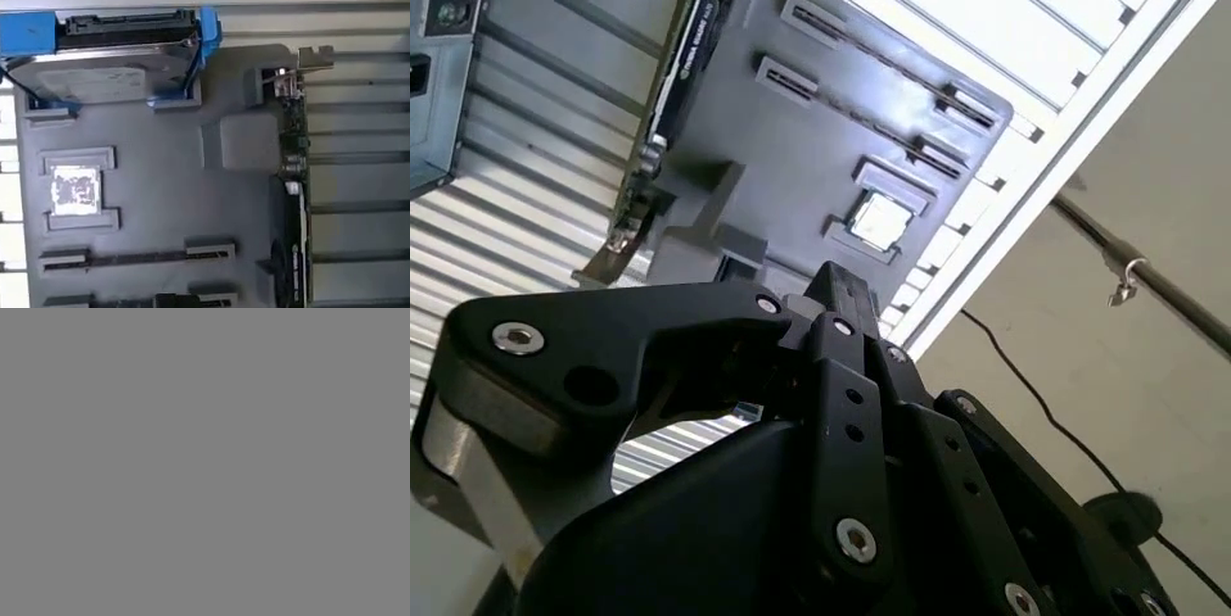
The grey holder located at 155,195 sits 0.37 metres from the camera.
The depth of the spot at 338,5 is 0.40 metres.
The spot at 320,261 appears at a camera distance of 0.40 metres.
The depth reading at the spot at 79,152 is 0.35 metres.
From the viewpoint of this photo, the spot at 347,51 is 0.40 metres away.
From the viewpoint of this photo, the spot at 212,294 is 0.35 metres away.
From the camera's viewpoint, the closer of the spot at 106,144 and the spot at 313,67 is the spot at 313,67.
